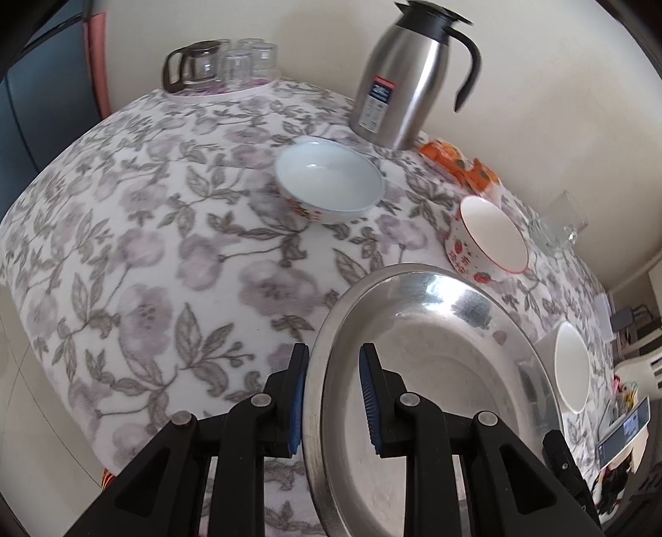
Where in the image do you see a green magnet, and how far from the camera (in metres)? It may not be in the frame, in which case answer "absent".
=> absent
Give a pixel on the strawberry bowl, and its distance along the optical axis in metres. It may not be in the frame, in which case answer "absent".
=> <487, 236>, 0.312 metres
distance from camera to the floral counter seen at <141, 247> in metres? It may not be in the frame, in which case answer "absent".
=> About 0.220 metres
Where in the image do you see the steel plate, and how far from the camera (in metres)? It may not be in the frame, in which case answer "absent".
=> <439, 357>, 0.167 metres
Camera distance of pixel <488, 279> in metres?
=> About 0.256 metres
